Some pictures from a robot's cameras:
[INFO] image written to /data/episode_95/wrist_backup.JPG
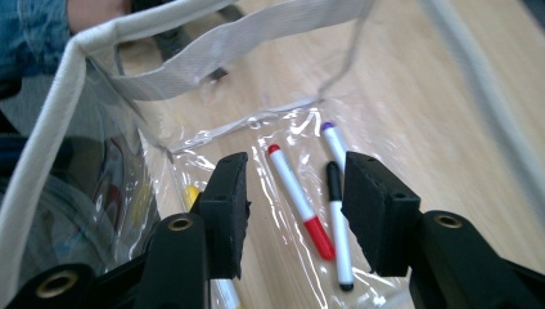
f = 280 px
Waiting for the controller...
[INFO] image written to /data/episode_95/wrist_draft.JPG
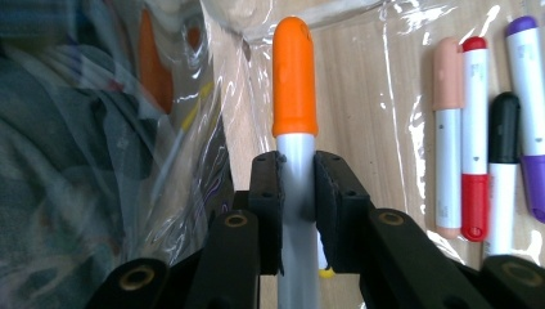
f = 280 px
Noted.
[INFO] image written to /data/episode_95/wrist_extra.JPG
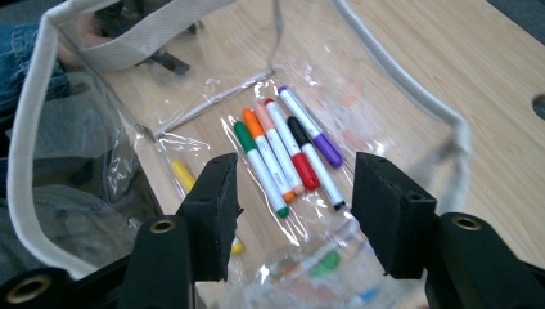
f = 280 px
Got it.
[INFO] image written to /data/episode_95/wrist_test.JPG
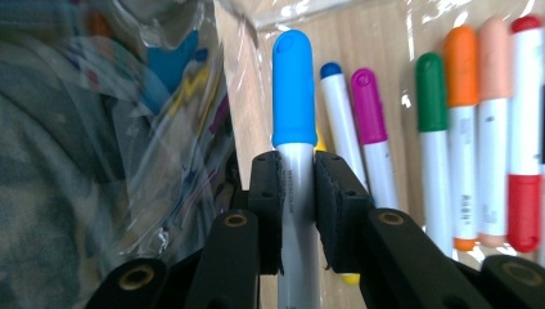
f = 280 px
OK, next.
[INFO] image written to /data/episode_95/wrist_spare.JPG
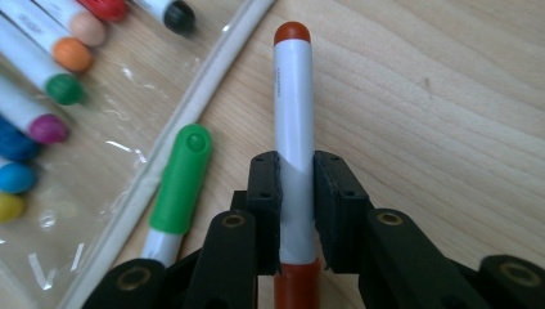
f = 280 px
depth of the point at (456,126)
11.8 centimetres.

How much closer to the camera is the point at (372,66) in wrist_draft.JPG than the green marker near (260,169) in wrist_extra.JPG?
13.5 centimetres.

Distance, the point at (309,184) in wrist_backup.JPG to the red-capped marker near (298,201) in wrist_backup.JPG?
2.9 centimetres.

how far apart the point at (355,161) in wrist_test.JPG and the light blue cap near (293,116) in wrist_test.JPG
9.3 centimetres.

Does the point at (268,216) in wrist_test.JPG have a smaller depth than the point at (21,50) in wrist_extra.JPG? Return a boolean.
True

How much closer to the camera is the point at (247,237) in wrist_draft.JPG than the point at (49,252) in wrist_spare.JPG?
7.4 centimetres.

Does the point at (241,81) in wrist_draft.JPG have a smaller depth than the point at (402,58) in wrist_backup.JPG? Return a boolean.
True

